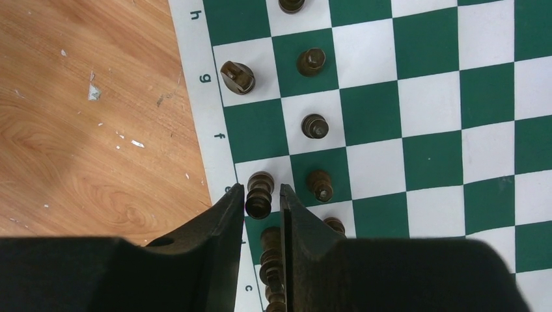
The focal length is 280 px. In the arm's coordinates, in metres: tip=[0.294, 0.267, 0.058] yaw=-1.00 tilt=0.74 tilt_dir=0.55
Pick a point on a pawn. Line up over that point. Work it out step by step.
Pawn: pixel (320, 185)
Where the gripper would land: (262, 191)
Offset right in the picture ≈ 0.034 m
Offset up in the picture ≈ -0.001 m
Picture right, in the arm's axes = (cos(yaw), sin(yaw)) = (cos(-1.00), sin(-1.00)) = (0.540, -0.841)
Picture up, in the arm's axes = (-sin(yaw), cos(yaw)) = (0.841, 0.540)
Move = offset right * picture right + offset up * picture up = 0.034 * (0.540, -0.841) + (-0.001) * (0.841, 0.540) = (0.018, -0.029) m
Target = tip + move = (0.294, 0.267) + (0.018, -0.029) = (0.312, 0.238) m
Distance to move = sqrt(0.018^2 + (-0.029)^2) = 0.034 m
Lined up before moving (within 0.02 m)? 0.034 >= 0.02, so no
